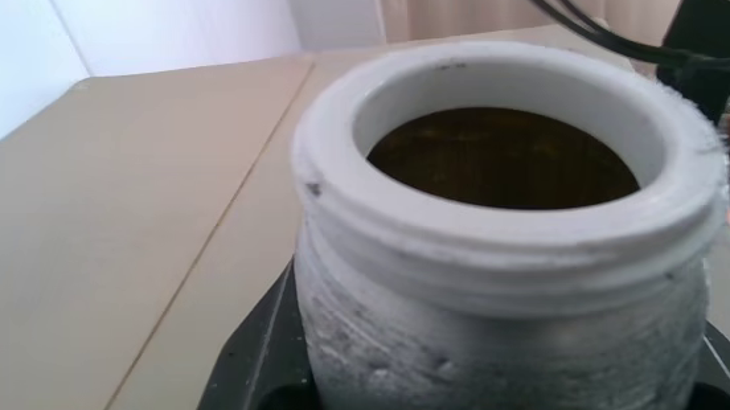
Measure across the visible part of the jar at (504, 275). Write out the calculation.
Real size ≈ 4.6 cm
Edges: (296, 272), (707, 279)
Apparent size = √((707 − 296)² + (279 − 272)²) = 411 px
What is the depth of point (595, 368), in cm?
5.4
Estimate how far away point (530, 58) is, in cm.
6.5
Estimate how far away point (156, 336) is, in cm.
30.5
